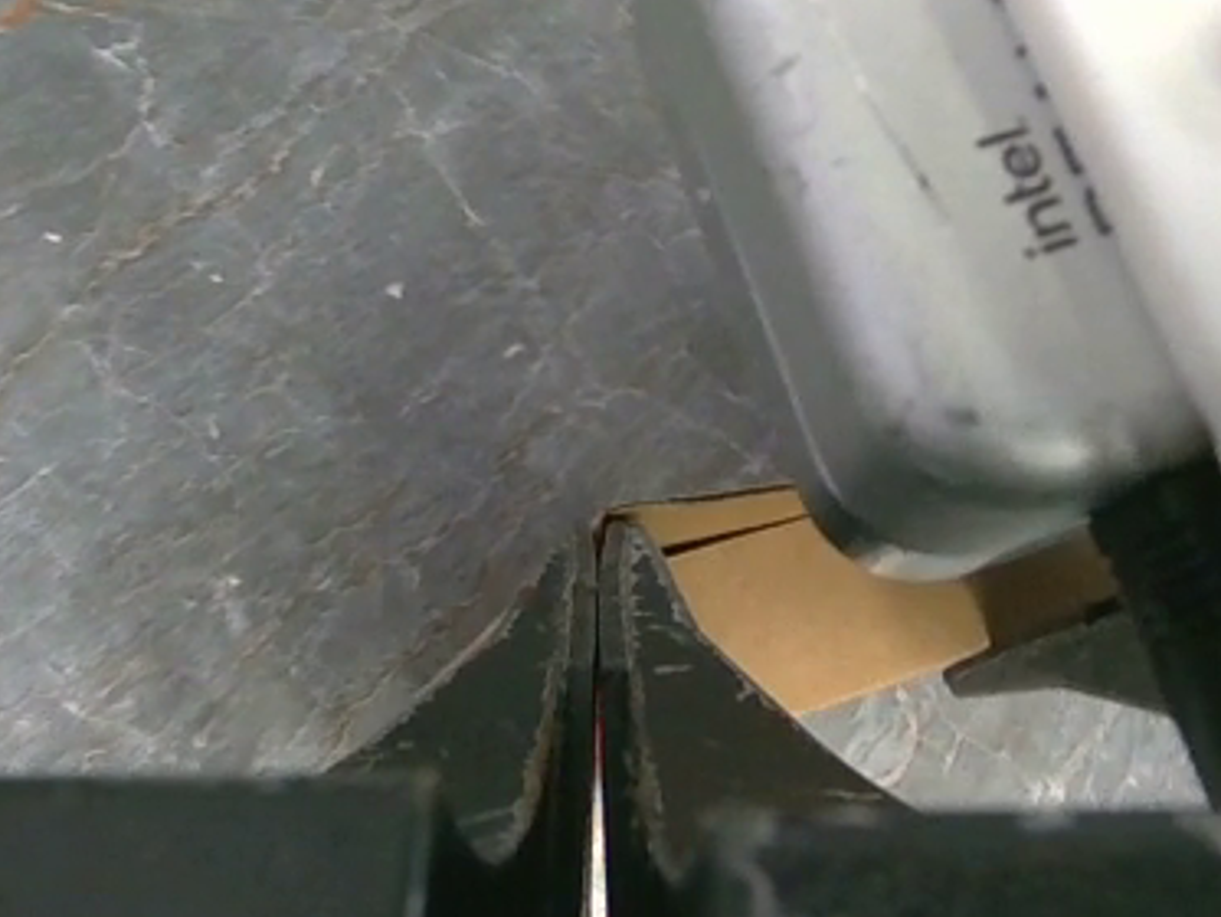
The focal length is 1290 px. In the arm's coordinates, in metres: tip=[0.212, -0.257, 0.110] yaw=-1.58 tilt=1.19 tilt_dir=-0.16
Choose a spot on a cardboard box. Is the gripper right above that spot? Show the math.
Cardboard box: pixel (823, 633)
Spot straight below the gripper: (592, 567)
Offset right in the image ≈ 0.038 m
Offset up in the image ≈ -0.005 m
Image right, in the arm's axes = (cos(yaw), sin(yaw)) = (cos(-1.58), sin(-1.58)) = (-0.009, -1.000)
Image up, in the arm's axes = (-sin(yaw), cos(yaw)) = (1.000, -0.009)
Move = offset right · image right + offset up · image up = 0.038 · (-0.009, -1.000) + (-0.005) · (1.000, -0.009) = (-0.005, -0.038) m
Target = tip + move = (0.212, -0.257) + (-0.005, -0.038) = (0.207, -0.295) m
Length of the move = √((-0.005)² + (-0.038)²) = 0.038 m
Lined up (within 0.02 m)? 0.038 ≥ 0.02, so no
